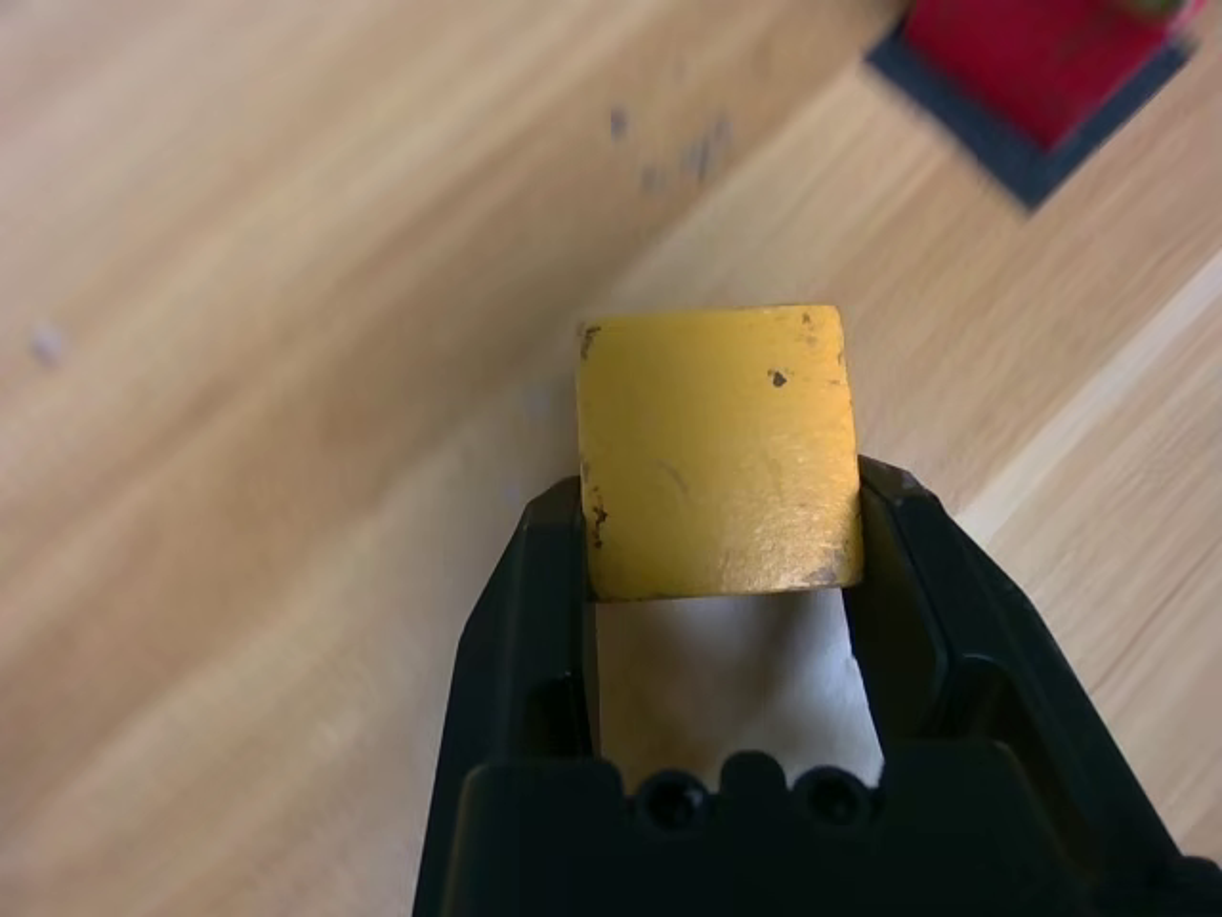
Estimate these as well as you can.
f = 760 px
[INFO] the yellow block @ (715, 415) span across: 4cm
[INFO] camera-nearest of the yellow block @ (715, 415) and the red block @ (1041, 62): the yellow block
